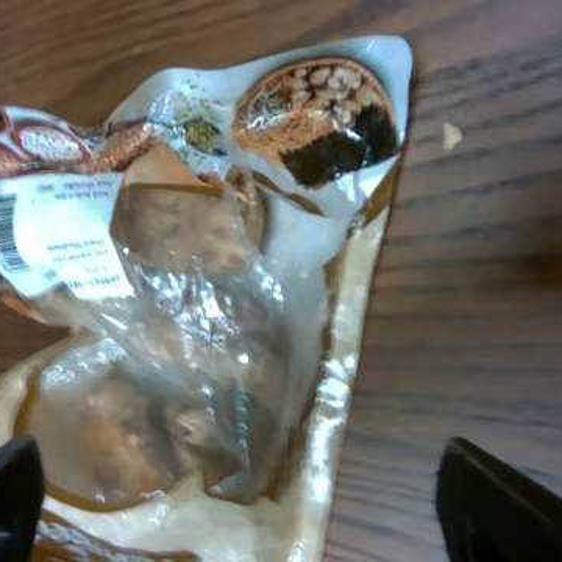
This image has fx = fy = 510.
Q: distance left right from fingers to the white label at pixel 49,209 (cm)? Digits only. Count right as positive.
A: -5.3
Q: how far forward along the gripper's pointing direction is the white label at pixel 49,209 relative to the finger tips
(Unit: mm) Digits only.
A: 65
